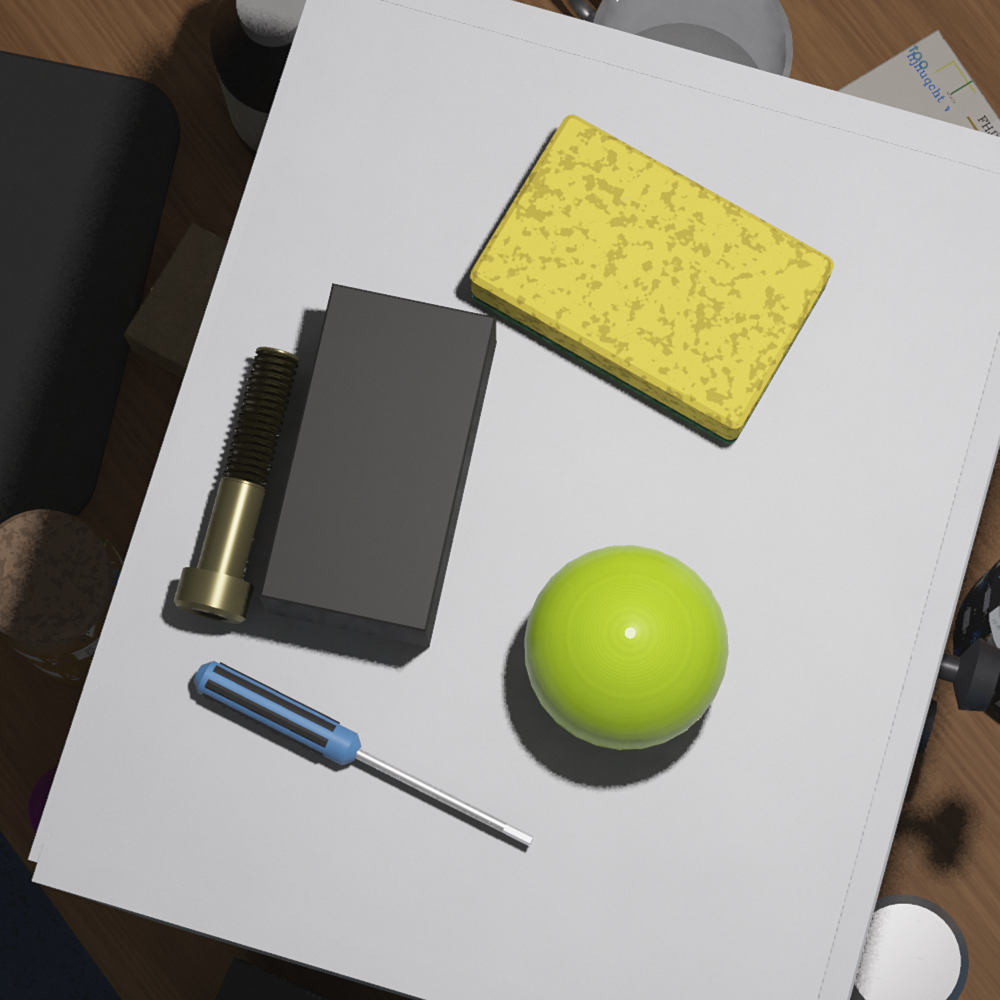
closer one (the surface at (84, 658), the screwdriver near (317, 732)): screwdriver near (317, 732)
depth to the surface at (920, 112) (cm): 134.0
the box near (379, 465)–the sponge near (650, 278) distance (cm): 11.2
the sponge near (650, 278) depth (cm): 97.1
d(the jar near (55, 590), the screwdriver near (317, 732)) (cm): 26.5
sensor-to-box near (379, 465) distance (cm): 94.9
